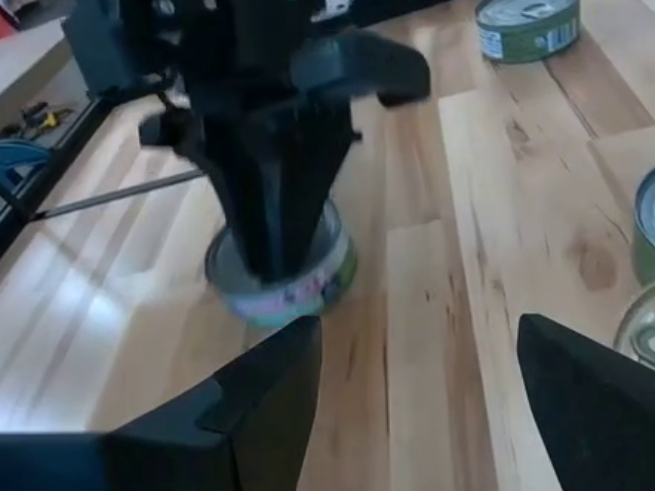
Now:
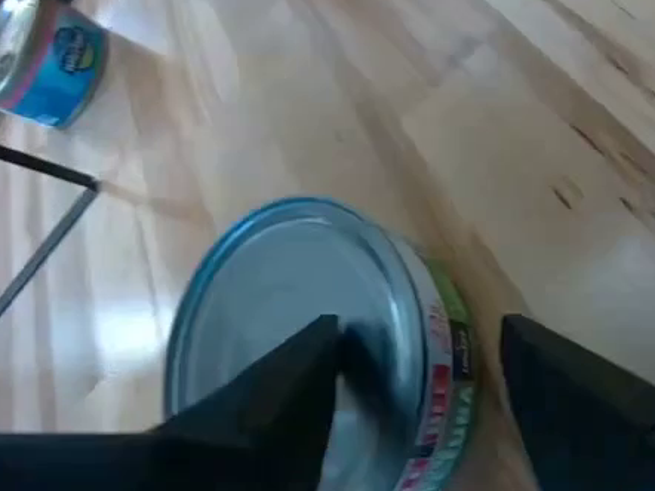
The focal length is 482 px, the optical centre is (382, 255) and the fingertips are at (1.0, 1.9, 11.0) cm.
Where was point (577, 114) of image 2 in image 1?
[454, 273]
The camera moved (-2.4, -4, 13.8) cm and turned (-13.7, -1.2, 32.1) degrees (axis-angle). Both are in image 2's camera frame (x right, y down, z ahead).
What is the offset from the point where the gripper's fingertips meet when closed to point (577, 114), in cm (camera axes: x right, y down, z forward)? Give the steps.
Same point in image 1: (454, 273)
Lens distortion: small
Corrected for the turn = (454, 273) rotated by (13.7, 1.2, -32.1) degrees = (432, 117)
Disparity in x = 432 - 577 = -145 px
Pixels from centre = 432 - 382 = 50 px
Depth = (focal length * move right - pixels from centre * move ahead) / disparity = (482 * (-2.4) - 50 * 13.8) / (-145) = (-1156.8 - 690) / (-145) = -1846.8 / (-145) = 12.7 cm
Right of the camera = (x - centre x) * depth / focal length = (577 - 382) * 12.7 / 482 = 5.1 cm
Down from the camera = (y - centre y) * depth / focal length = (114 - 255) * 12.7 / 482 = -3.7 cm
Offset = (right, down, depth) - fingertips = (5.1, -3.7, 12.7) - (1.0, 1.9, 11.0) = (4.1, -5.6, 1.7) cm
Is that point where the fingertips would close? no
